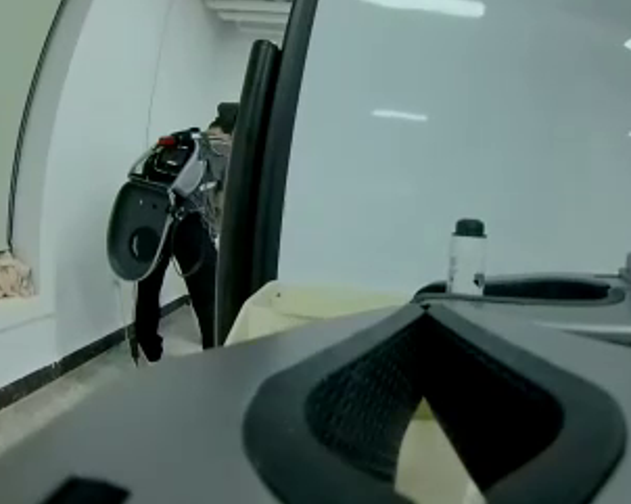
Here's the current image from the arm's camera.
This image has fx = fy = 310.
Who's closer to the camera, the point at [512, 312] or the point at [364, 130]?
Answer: The point at [512, 312] is closer.
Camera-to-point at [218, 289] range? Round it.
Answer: Its depth is about 23 cm.
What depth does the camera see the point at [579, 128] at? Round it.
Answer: Maybe 18 cm.
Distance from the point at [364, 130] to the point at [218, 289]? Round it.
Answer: 15 cm or so.
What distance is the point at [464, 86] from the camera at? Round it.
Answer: Depth: 19 cm.
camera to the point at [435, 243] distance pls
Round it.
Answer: About 21 cm from the camera.
